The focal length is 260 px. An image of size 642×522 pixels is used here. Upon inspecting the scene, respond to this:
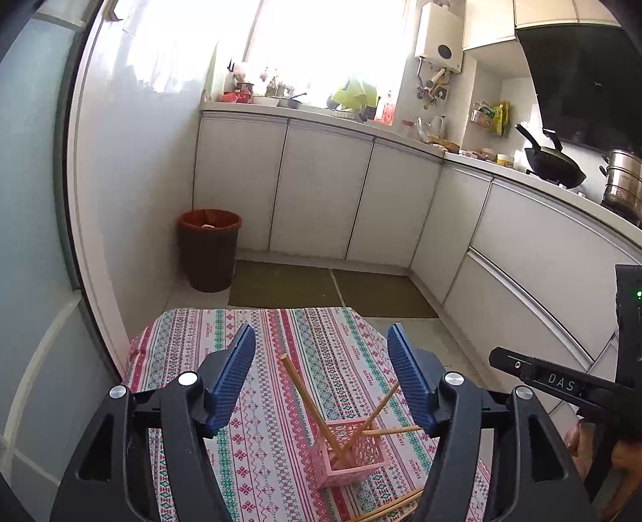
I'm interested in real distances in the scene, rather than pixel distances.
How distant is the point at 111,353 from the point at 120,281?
0.24 metres

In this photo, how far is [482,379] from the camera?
0.79 meters

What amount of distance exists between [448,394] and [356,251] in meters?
1.28

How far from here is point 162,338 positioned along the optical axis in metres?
0.43

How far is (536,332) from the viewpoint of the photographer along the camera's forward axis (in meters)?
0.58

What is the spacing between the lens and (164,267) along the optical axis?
0.82m

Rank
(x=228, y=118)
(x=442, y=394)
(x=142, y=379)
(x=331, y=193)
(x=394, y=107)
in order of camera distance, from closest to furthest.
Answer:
(x=442, y=394) < (x=142, y=379) < (x=228, y=118) < (x=331, y=193) < (x=394, y=107)

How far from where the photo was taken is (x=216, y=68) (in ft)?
2.70

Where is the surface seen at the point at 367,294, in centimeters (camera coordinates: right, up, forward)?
(22.9, -16.3, 125.0)

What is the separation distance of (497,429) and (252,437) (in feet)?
1.21

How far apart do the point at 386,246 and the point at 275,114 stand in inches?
34.22

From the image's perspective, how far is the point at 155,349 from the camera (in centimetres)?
39.9

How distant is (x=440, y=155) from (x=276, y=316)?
1115mm

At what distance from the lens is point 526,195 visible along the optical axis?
2.161 feet

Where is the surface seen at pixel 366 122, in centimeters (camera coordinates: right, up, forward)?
(27.7, 85.6, 140.6)

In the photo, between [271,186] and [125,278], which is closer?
[125,278]

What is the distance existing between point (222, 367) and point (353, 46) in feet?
6.36

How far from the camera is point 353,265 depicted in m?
1.38

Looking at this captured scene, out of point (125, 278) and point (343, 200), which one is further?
point (343, 200)

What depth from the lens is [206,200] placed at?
42.93 inches

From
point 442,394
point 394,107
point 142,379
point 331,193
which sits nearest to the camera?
point 442,394

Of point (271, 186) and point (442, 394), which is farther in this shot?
point (271, 186)

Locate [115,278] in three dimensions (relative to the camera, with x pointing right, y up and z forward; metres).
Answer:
(-0.479, -0.038, 0.453)
